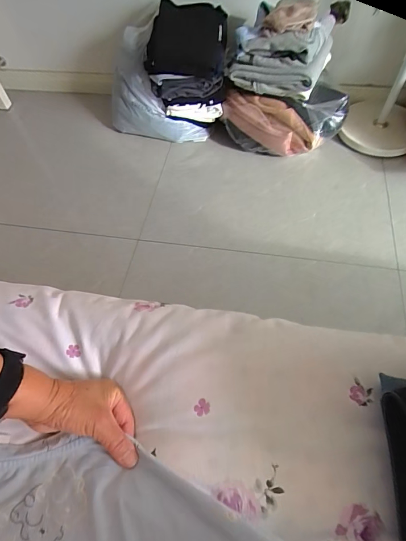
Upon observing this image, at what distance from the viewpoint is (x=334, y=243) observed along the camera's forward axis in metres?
1.013

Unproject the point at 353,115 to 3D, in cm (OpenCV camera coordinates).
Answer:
(57.9, -59.4, 128.9)

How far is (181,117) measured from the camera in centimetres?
127.3

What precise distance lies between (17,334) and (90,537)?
0.752ft

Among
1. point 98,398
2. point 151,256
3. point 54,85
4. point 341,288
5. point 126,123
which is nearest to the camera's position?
point 98,398

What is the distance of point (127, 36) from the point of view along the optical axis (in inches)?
49.77

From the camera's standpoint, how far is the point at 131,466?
346 millimetres

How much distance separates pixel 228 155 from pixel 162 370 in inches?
41.71

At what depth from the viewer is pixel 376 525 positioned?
30.5cm

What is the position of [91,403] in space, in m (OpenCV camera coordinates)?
(-0.117, 0.141, 0.355)

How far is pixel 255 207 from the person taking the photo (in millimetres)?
1109

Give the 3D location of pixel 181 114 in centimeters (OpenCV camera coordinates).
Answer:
(-8.0, -58.4, 125.8)

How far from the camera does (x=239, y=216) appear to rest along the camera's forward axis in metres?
1.093

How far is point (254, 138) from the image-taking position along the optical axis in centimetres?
119.6

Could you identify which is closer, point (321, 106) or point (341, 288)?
point (341, 288)

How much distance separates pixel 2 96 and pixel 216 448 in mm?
1860

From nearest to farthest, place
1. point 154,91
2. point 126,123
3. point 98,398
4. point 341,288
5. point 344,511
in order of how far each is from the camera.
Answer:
point 344,511 < point 98,398 < point 341,288 < point 154,91 < point 126,123

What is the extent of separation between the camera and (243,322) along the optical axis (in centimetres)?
41.6

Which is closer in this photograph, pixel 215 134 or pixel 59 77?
pixel 215 134

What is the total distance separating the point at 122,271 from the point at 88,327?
698mm

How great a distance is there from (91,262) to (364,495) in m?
1.049

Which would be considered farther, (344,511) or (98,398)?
(98,398)

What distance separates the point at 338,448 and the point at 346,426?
0.023m
